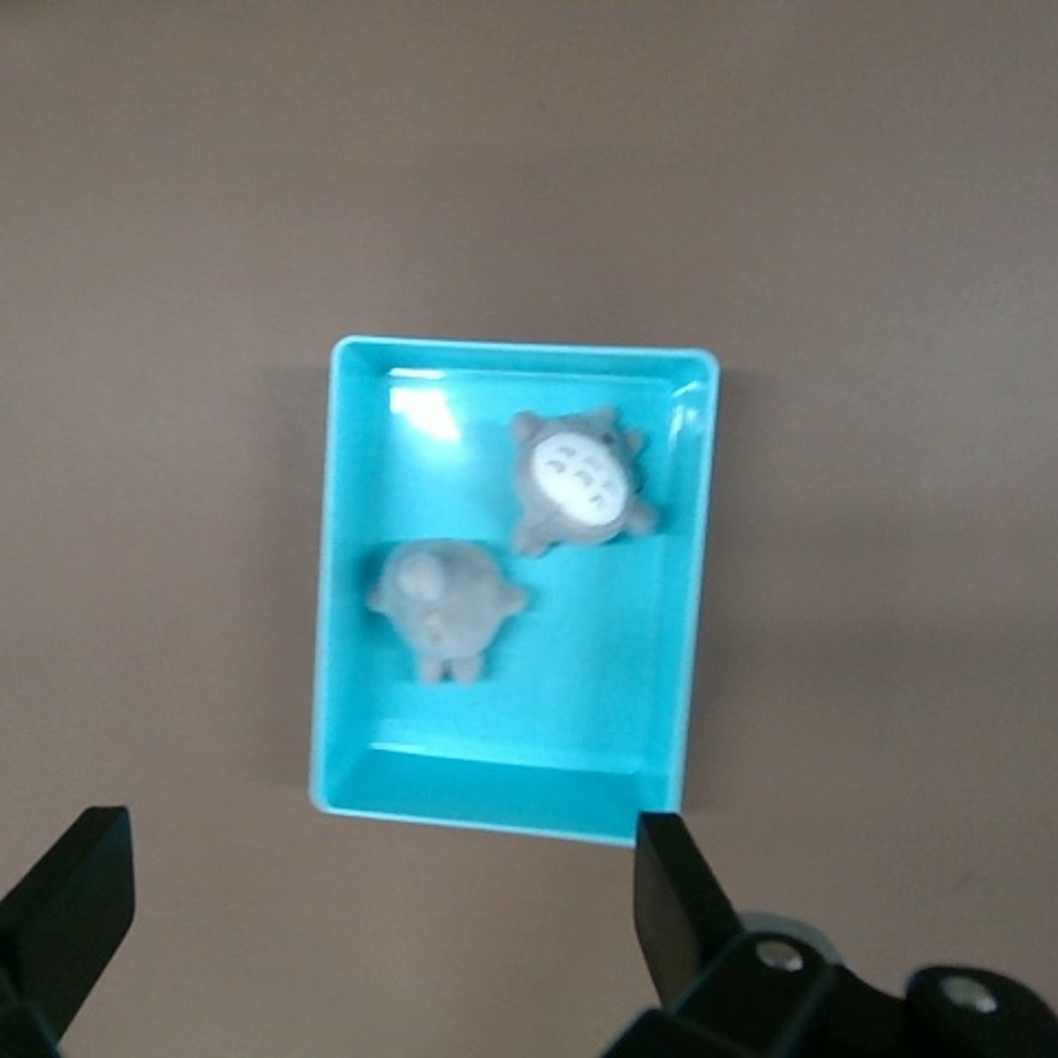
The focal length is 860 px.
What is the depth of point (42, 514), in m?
0.687
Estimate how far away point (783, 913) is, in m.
0.653
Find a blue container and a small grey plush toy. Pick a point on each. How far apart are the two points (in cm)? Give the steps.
Blue container: pixel (565, 743), depth ≈ 66.1 cm
Small grey plush toy: pixel (441, 594), depth ≈ 58.0 cm
Difference across the image ≈ 15.5 cm
Depth difference = 66.1 - 58.0 = 8.1 cm
Total distance = √(difference across the image² + depth difference²) = √(15.5² + 8.1²) = 17.5 cm
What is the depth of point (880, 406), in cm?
60.8
